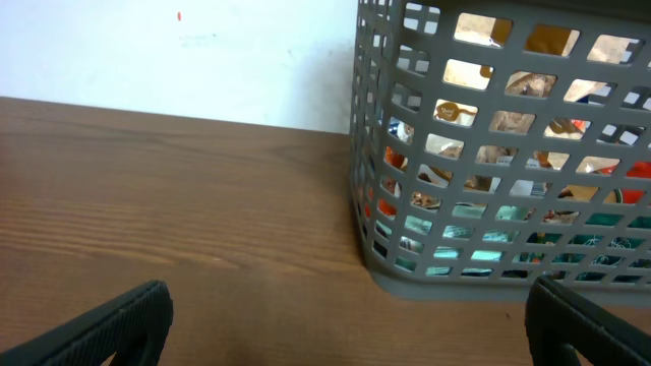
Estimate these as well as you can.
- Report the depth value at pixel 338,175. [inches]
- ~19.4 inches
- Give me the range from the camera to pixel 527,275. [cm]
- ~29.1 centimeters
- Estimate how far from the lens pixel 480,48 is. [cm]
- ~16.9 centimeters
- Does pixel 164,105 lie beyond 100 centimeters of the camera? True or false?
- False
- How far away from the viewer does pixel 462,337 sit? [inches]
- ~11.2 inches
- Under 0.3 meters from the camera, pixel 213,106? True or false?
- False
